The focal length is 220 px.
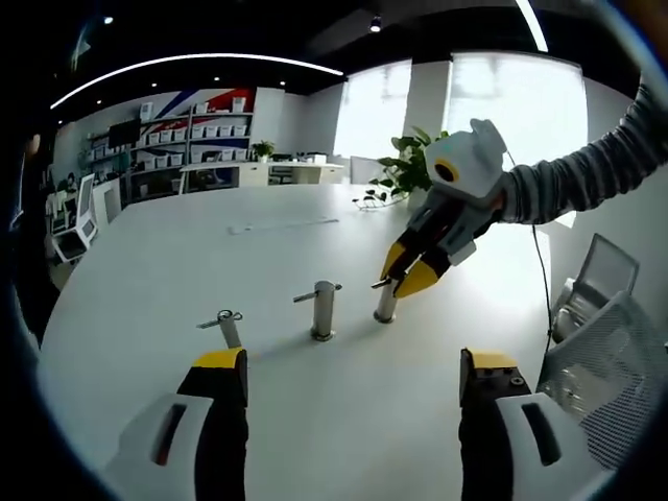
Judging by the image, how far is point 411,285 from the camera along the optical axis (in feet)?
0.71

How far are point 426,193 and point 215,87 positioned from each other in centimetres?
564.3

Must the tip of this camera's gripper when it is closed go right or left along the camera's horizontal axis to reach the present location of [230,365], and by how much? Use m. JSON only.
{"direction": "left", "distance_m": 0.058}

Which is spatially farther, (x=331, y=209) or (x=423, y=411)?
(x=331, y=209)

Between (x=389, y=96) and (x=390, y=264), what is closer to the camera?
(x=390, y=264)

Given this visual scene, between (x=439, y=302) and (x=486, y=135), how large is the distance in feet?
0.81

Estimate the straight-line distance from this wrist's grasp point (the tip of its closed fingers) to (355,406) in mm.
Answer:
84

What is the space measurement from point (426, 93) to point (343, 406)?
3298 mm

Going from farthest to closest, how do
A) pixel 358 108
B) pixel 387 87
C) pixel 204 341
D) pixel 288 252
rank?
pixel 358 108, pixel 387 87, pixel 288 252, pixel 204 341

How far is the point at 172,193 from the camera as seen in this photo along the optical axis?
11.614 ft

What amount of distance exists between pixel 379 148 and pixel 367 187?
2369 millimetres

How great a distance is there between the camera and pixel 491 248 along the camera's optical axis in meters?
0.61

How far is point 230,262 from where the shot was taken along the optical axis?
34.1 cm

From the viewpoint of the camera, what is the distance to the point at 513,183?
0.618 feet

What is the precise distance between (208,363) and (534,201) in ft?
1.04

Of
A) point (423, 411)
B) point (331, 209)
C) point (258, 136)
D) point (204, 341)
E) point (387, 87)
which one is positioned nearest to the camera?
point (423, 411)

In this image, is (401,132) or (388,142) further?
(388,142)

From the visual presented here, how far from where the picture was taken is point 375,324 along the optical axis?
26.1 centimetres

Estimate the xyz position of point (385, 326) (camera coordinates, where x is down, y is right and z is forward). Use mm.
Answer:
(87, 46, 259)

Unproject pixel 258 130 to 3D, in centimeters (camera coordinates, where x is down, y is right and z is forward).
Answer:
(-295.5, -214.7, 435.9)

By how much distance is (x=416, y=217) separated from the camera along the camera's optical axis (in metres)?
0.24

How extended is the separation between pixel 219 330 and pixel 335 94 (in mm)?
5115

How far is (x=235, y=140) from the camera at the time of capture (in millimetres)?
4058

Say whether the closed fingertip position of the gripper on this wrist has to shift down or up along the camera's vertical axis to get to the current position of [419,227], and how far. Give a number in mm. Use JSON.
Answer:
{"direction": "up", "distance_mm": 89}

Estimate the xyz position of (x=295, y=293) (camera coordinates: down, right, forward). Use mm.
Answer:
(53, -72, 295)

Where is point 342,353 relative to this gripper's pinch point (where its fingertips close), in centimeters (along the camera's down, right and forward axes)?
(4.3, -0.9, 9.8)

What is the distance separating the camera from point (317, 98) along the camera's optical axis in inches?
172.80
